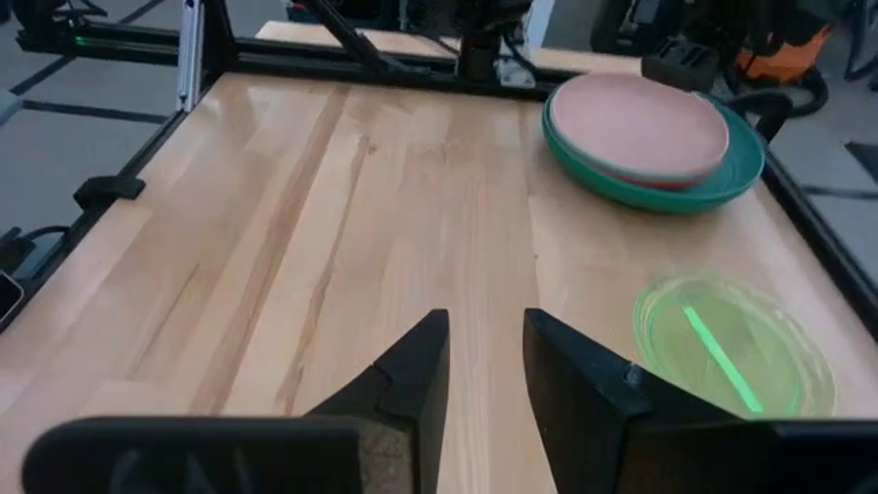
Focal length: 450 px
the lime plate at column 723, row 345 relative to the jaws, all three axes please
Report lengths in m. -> Roughly 0.231m right, 0.152m down and 0.229m forward.
